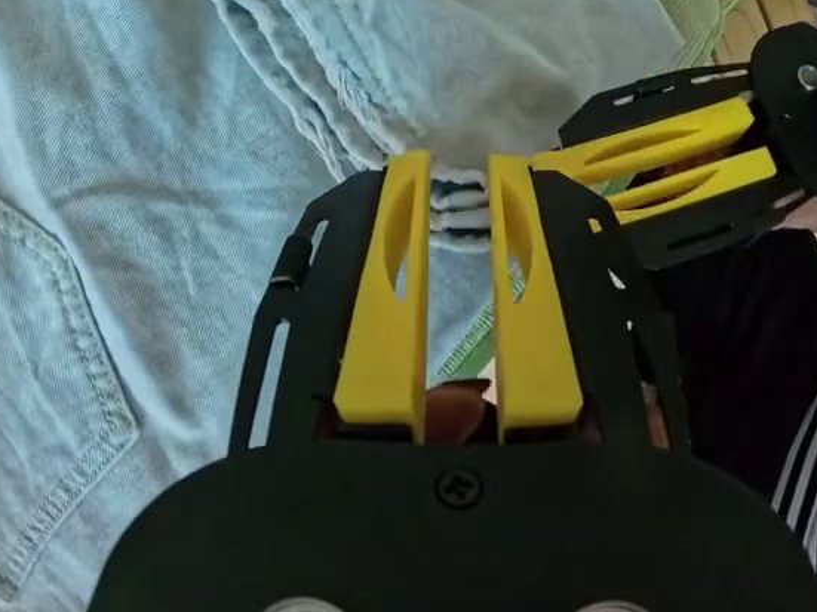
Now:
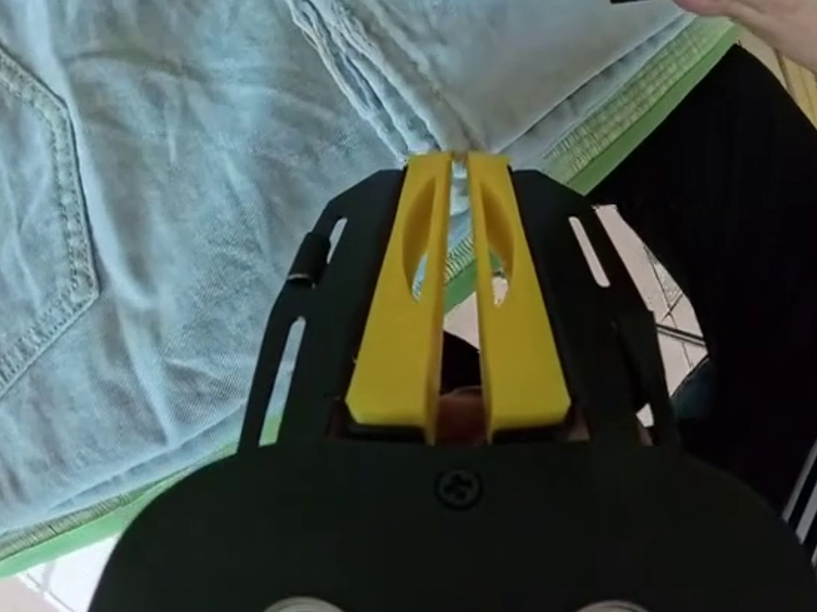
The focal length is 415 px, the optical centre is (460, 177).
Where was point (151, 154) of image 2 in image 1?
[168, 290]
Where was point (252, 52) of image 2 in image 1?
[259, 171]
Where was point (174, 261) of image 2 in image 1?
[214, 393]
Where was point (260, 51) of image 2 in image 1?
[267, 168]
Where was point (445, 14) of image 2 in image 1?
[451, 107]
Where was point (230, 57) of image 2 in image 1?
[235, 176]
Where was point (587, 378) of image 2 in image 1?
on the gripper
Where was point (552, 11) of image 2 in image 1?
[547, 88]
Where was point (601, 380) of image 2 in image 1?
on the gripper
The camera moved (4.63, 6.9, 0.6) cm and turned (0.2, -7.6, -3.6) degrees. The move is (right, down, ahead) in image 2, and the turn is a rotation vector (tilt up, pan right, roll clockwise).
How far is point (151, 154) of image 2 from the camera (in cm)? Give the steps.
Match in image 1: (168, 290)
Lens distortion: too large to triangulate
Estimated depth ≈ 21.1 cm
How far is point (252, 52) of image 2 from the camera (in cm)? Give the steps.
Match in image 1: (259, 171)
Lens distortion: too large to triangulate
Estimated depth ≈ 24.0 cm
